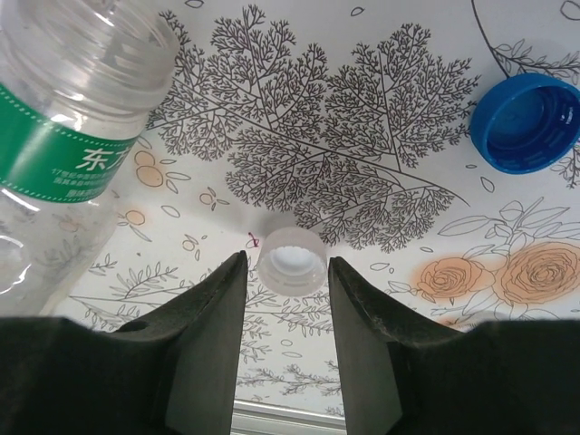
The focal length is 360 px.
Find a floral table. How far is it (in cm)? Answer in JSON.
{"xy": [362, 136], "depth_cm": 13.1}
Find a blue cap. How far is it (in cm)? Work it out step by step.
Position in the image: (526, 122)
Edge pixels: (524, 73), (524, 173)
Size in the image = 173 - 73 = 100 px
True size ≈ 3.2 cm
Distance from the camera = focal length * true size / size in the image = 360 * 3.2 / 100 = 11.5 cm
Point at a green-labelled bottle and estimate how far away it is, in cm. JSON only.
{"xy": [63, 136], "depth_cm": 9.2}
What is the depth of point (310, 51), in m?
0.116
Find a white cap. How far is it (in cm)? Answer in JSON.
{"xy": [292, 261], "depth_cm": 14.2}
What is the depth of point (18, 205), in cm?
15.9
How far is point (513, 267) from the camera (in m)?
0.161
